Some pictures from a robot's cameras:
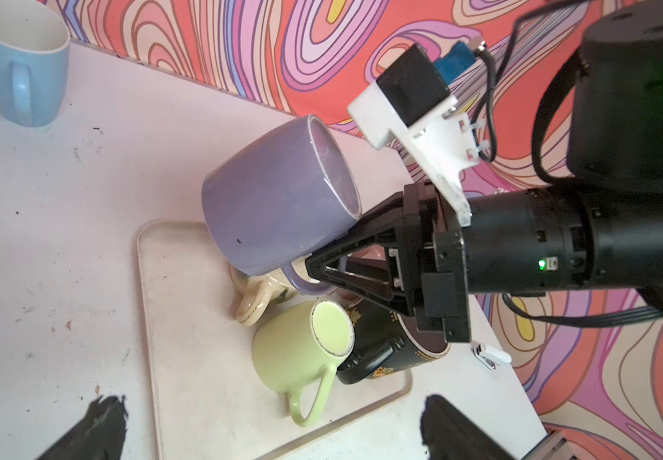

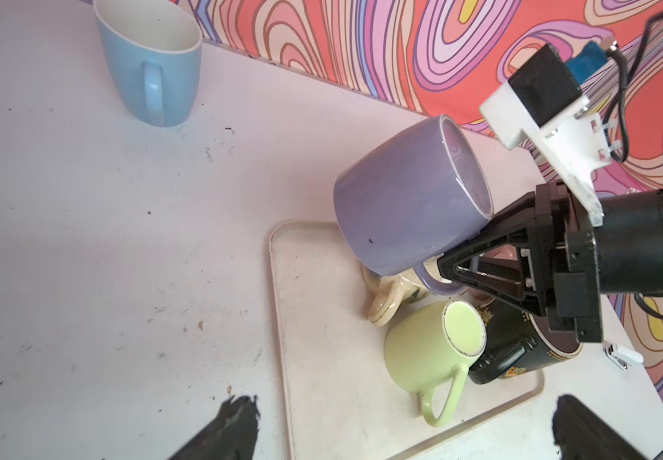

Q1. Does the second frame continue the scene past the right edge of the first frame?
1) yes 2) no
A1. 2) no

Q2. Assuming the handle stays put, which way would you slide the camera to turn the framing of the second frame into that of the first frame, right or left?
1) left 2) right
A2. 2) right

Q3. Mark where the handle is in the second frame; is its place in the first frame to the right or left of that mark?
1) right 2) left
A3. 2) left

